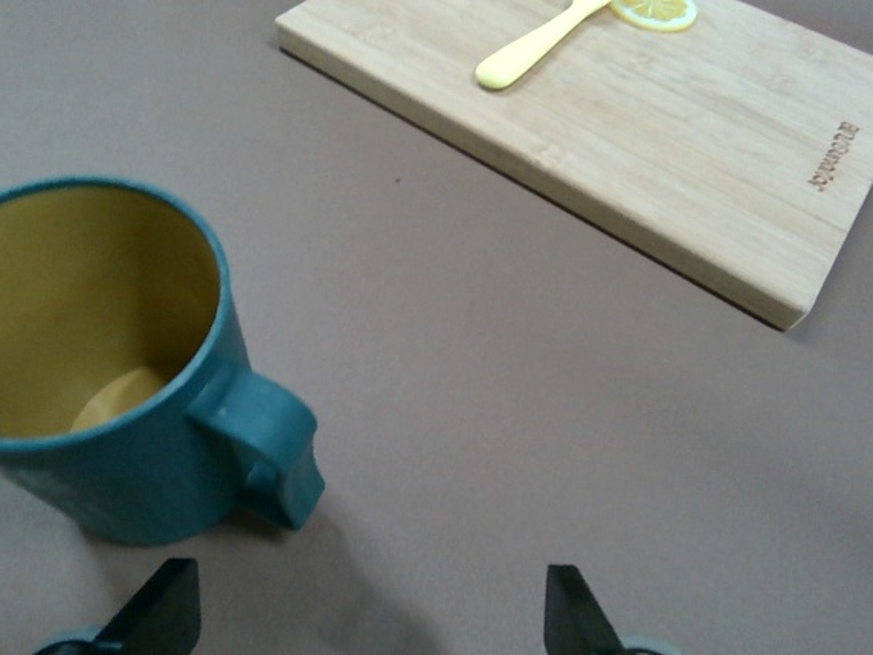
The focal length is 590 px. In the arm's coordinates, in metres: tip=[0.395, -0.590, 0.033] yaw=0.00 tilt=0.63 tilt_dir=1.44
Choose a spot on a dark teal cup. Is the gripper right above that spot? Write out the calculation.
Dark teal cup: at (86, 365)
Going straight down, the gripper lands at: (370, 620)
Offset right in the picture ≈ -0.105 m
Offset up in the picture ≈ 0.083 m
Picture right, in the arm's axes = (cos(yaw), sin(yaw)) = (cos(0.00), sin(0.00)) = (1.000, 0.000)
Picture up, in the arm's axes = (-sin(yaw), cos(yaw)) = (0.000, 1.000)
Move = offset right · picture right + offset up · picture up = -0.105 · (1.000, 0.000) + 0.083 · (0.000, 1.000) = (-0.105, 0.083) m
Goal = tip + move = (0.395, -0.590) + (-0.105, 0.083) = (0.290, -0.507) m
Distance to move = √((-0.105)² + 0.083²) = 0.134 m
Lined up (within 0.02 m)? 0.134 ≥ 0.02, so no
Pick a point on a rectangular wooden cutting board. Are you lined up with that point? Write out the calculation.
Rectangular wooden cutting board: at (722, 144)
Going straight down, the gripper lands at: (370, 620)
Offset right in the picture ≈ 0.187 m
Offset up in the picture ≈ 0.237 m
Picture right, in the arm's axes = (cos(yaw), sin(yaw)) = (cos(0.00), sin(0.00)) = (1.000, 0.000)
Picture up, in the arm's axes = (-sin(yaw), cos(yaw)) = (0.000, 1.000)
Move = offset right · picture right + offset up · picture up = 0.187 · (1.000, 0.000) + 0.237 · (0.000, 1.000) = (0.187, 0.237) m
Goal = tip + move = (0.395, -0.590) + (0.187, 0.237) = (0.582, -0.353) m
Distance to move = √(0.187² + 0.237²) = 0.302 m
Lined up (within 0.02 m)? 0.302 ≥ 0.02, so no
